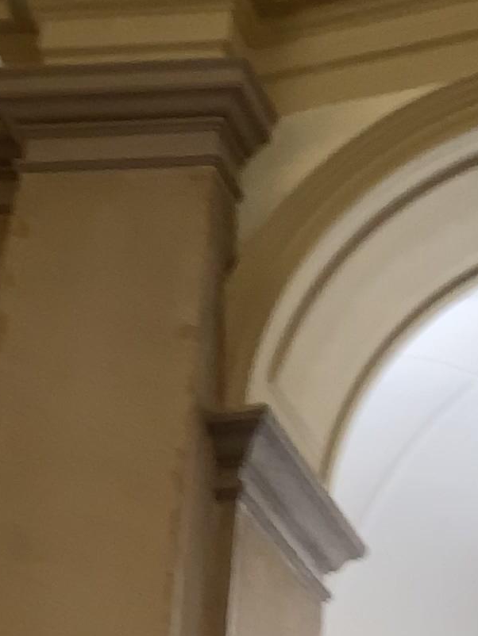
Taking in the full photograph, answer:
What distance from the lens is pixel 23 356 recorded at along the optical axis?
3214 millimetres

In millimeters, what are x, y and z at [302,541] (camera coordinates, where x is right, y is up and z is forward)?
(175, -595, 3447)

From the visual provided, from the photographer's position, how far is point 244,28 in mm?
3876

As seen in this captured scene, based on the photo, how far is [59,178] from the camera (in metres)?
3.54

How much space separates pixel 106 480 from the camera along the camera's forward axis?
2.99m

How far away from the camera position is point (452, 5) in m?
3.68

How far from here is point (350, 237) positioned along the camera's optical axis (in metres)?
3.58

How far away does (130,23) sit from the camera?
12.5 feet

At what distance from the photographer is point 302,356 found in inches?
143

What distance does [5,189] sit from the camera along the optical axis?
3597 millimetres
